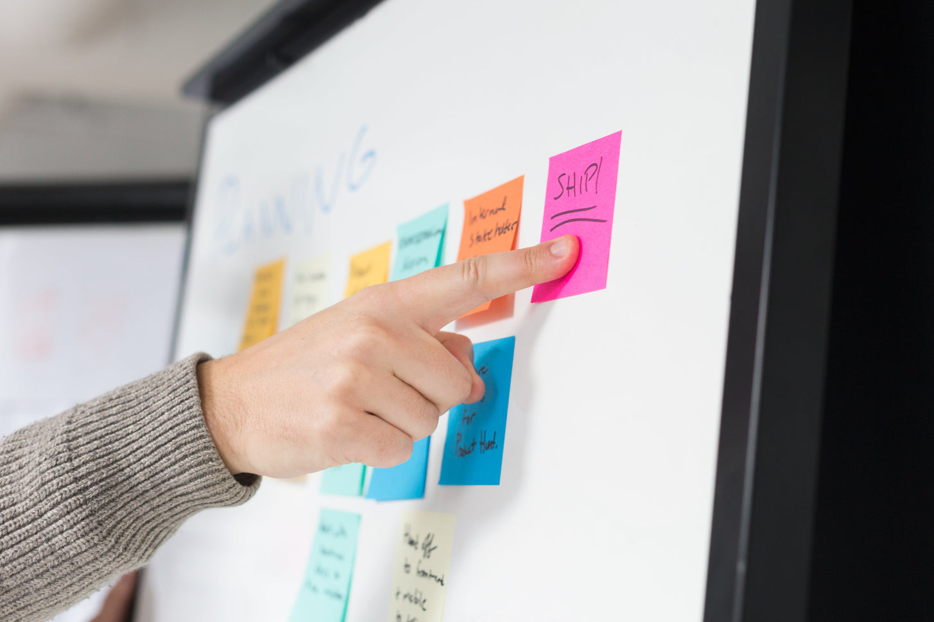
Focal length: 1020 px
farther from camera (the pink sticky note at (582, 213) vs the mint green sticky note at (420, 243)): mint green sticky note
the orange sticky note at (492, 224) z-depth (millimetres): 529
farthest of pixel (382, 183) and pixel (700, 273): pixel (382, 183)
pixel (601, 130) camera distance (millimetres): 476
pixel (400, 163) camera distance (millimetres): 624
